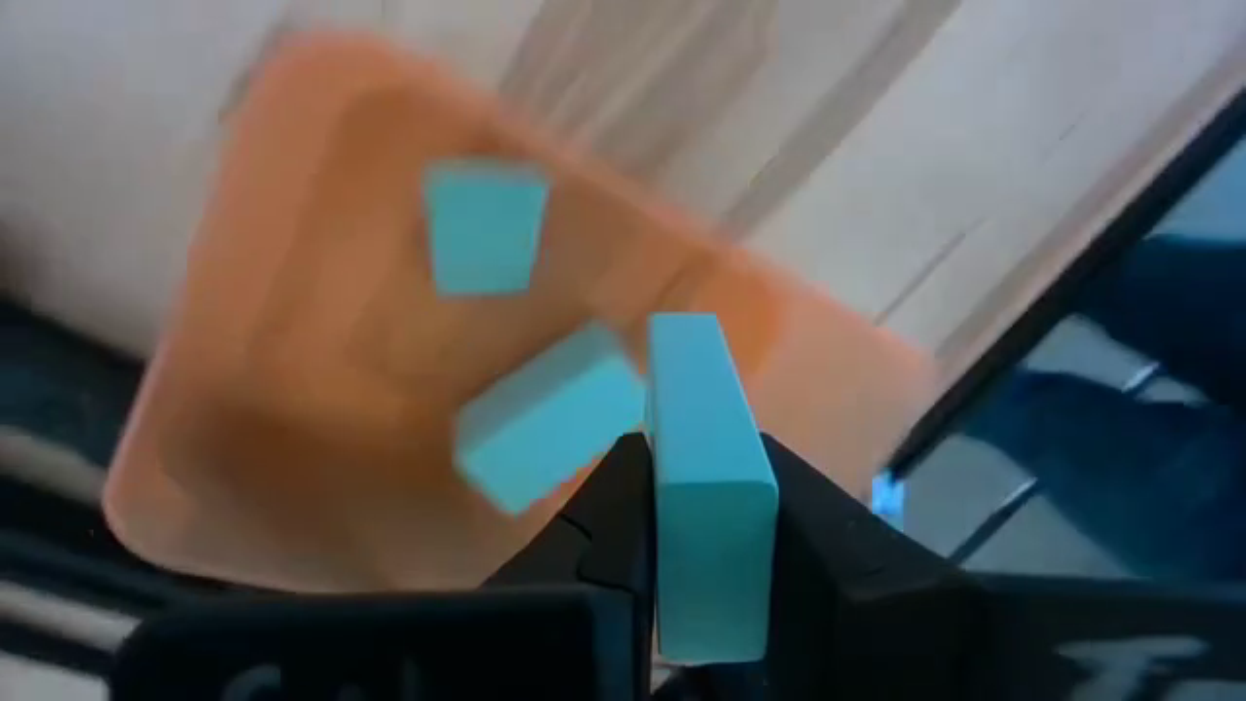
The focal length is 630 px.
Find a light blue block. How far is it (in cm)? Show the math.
Location: (711, 466)
Edges: (656, 490), (775, 484)
Apparent size = sqrt((775 - 656)**2 + (490 - 484)**2) = 119 px
Physical size ~ 1.4 cm
Depth = focal length * physical size / apparent size = 630 * 1.4 / 119 = 7.4 cm
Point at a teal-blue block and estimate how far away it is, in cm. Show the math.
Location: (487, 195)
Edges: (429, 227), (540, 227)
Apparent size = 540 - 429 = 111 px
Physical size ~ 3.2 cm
Depth = focal length * physical size / apparent size = 630 * 3.2 / 111 = 18.2 cm
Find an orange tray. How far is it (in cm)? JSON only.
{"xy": [287, 487], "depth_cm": 18.1}
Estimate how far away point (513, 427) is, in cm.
19.0
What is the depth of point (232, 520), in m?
0.158
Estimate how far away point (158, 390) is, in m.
0.137
